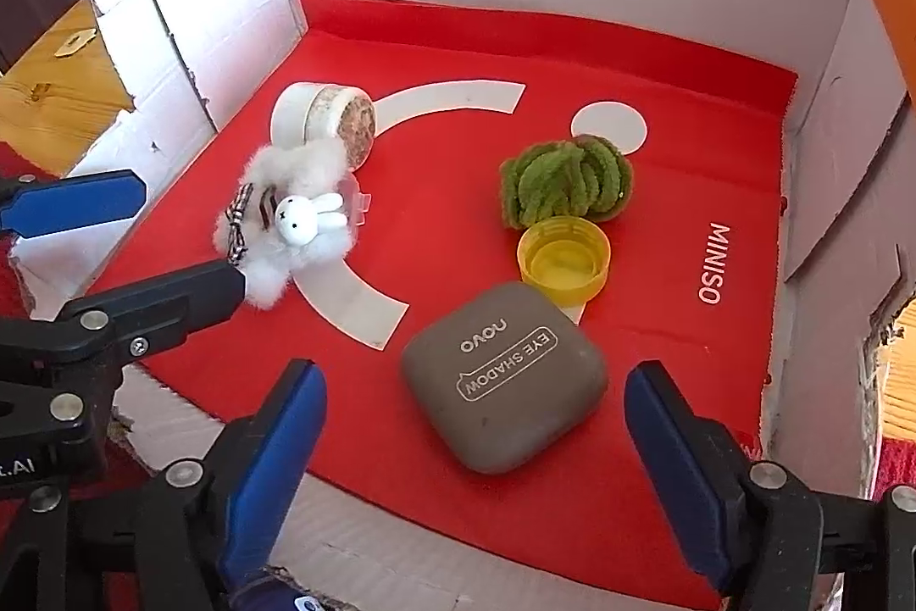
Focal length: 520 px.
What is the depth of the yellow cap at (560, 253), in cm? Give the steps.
Real size ≈ 3.3 cm
Opposite edges: (528, 227), (603, 288)
Size in the image = √((603 - 528)² + (288 - 227)²) = 97 px
Distance = focal length · real size / size in the image = 520 · 3.3 / 97 = 17.7 cm
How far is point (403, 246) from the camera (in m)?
0.191
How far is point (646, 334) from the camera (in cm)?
15.9
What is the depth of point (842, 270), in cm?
12.7
